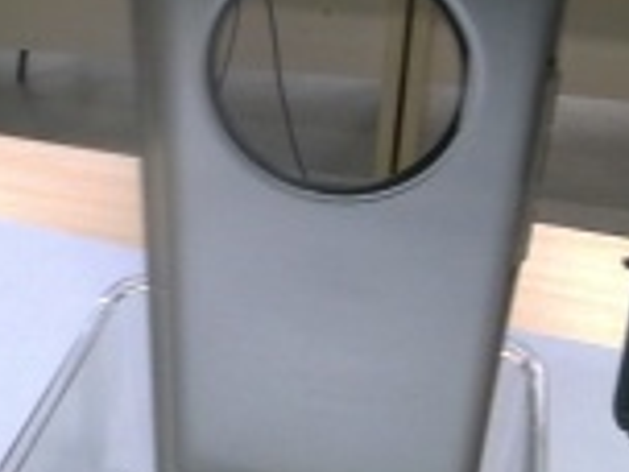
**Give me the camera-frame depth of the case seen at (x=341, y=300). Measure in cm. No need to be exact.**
21

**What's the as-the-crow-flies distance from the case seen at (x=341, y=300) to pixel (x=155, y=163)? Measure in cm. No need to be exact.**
5

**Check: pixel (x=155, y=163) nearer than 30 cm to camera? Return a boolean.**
true

